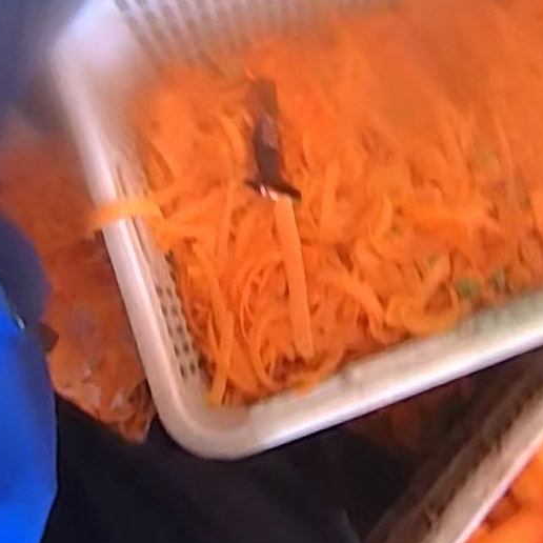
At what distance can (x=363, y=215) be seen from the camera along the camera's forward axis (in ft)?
2.40

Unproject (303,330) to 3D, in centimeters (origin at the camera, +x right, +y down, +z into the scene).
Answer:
(3.2, 5.1, 69.4)

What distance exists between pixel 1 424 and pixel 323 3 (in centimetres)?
64.1

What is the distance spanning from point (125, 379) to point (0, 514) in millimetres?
516

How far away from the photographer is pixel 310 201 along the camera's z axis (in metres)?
0.74

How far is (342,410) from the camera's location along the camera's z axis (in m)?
0.56

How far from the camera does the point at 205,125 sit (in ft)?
2.58

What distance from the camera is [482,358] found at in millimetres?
558

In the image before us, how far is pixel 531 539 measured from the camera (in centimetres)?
62.7

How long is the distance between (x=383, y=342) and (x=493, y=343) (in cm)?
14.7

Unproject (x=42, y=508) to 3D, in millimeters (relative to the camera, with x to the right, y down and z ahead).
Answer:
(-101, 101, 344)

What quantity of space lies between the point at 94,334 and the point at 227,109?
29.2 centimetres

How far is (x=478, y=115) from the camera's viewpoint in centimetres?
79.2

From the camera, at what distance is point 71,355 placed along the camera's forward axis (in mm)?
837

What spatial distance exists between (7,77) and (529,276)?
0.53 metres

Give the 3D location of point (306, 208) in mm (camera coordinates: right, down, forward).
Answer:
(38, -69, 739)

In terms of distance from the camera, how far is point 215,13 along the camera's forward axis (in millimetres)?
725

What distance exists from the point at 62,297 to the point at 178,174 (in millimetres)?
200
